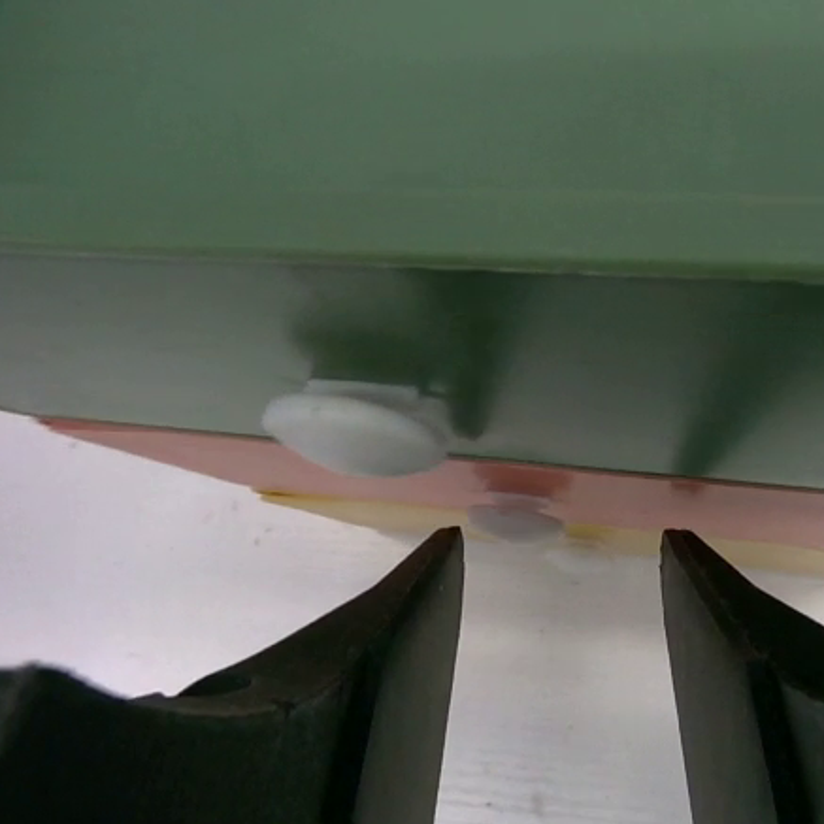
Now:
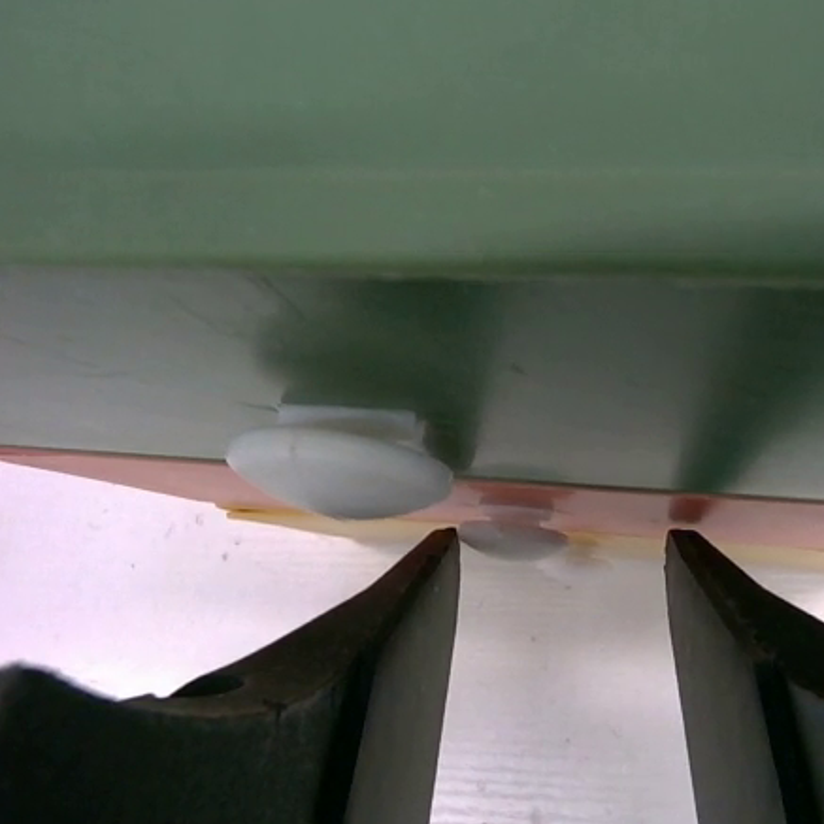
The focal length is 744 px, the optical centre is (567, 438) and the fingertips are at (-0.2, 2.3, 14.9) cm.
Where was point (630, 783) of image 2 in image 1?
[627, 771]
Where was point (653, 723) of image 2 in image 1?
[650, 713]
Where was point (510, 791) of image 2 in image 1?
[513, 773]
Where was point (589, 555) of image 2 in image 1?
[588, 547]
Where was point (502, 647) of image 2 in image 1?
[506, 634]
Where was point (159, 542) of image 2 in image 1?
[197, 526]
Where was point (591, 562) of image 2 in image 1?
[590, 554]
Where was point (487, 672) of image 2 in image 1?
[492, 657]
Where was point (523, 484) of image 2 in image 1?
[525, 464]
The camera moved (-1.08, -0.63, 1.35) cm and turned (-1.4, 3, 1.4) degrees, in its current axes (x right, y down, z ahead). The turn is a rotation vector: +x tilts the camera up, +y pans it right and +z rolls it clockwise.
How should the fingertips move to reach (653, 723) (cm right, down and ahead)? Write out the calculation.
In image 1: (650, 713)
Lens distortion: small
Without the rotation = (650, 713) rotated by (1.4, -3, -1.4) degrees = (617, 690)
Shift in x = 617 - 653 = -36 px
Pixels from centre = 617 - 567 = 50 px
Depth = (focal length × move right - pixels from centre × move ahead) / shift = (744 × (-1.08) - 50 × 1.35) / (-36) = (-803.52 - 67.5) / (-36) = -871.02 / (-36) = 24.2 cm
Right of the camera = (x - centre x) × depth / focal length = (653 - 567) × 24.2 / 744 = 2.8 cm
Down from the camera = (y - centre y) × depth / focal length = (723 - 438) × 24.2 / 744 = 9.3 cm
Offset = (right, down, depth) - fingertips = (2.8, 9.3, 24.2) - (-0.2, 2.3, 14.9) = (3.0, 7.0, 9.3) cm
Between the fingers? no
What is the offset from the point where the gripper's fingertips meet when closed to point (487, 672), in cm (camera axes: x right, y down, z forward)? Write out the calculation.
In image 1: (492, 657)
Lens distortion: small
Without the rotation = (492, 657) rotated by (1.4, -3, -1.4) degrees = (458, 641)
Shift in y = 641 - 672 = -31 px
Pixels from centre = 641 - 438 = 203 px
Depth = (focal length × move down - pixels from centre × move ahead) / shift = (744 × (-0.63) - 203 × 1.35) / (-31) = (-468.72 - 274.05) / (-31) = -742.77 / (-31) = 24.0 cm
Right of the camera = (x - centre x) × depth / focal length = (487 - 567) × 24.0 / 744 = -2.6 cm
Down from the camera = (y - centre y) × depth / focal length = (672 - 438) × 24.0 / 744 = 7.5 cm
Offset = (right, down, depth) - fingertips = (-2.6, 7.5, 24.0) - (-0.2, 2.3, 14.9) = (-2.4, 5.2, 9.1) cm
Between the fingers? no
